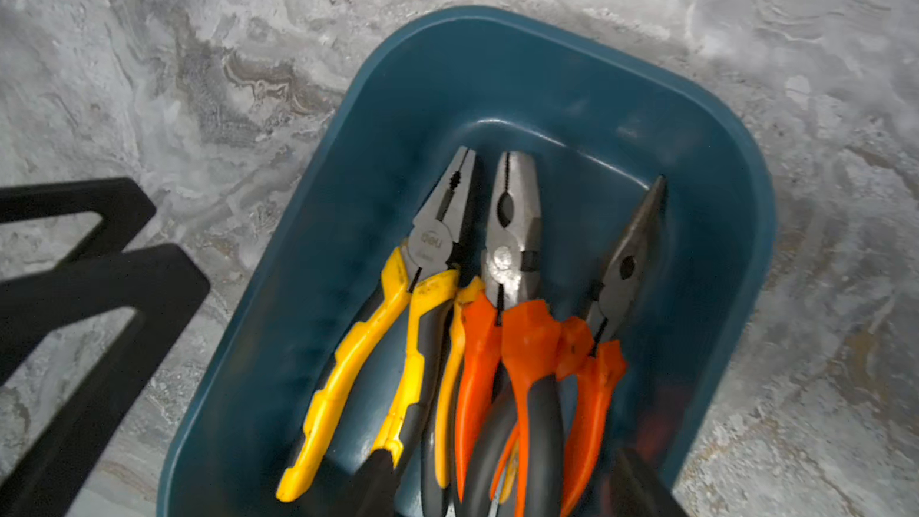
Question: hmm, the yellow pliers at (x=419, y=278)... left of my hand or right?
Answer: left

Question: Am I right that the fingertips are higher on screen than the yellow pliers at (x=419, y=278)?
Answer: no

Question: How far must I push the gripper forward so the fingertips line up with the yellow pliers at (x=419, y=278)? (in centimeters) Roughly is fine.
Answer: 9

